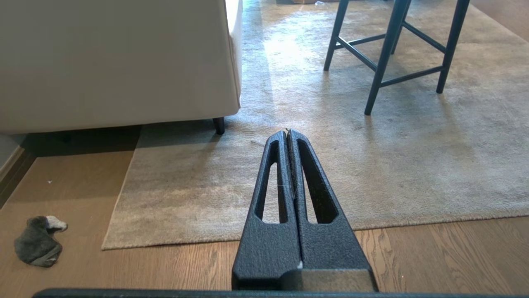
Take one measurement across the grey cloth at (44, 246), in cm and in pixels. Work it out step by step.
Actual span ≈ 11.4 cm
Edges: (23, 232), (58, 255)
Span in pixels = sqrt((58 - 23)^2 + (255 - 232)^2) = 42 px
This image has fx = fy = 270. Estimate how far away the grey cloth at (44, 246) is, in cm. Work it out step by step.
Distance = focal length * actual span / span in pixels = 270 * 11.4 / 42 = 73.3 cm
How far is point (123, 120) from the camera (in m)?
0.91
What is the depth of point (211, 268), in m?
0.74
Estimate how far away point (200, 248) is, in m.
0.78
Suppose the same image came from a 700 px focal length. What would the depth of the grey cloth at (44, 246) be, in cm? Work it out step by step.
Distance = focal length * actual span / span in pixels = 700 * 11.4 / 42 = 190.0 cm
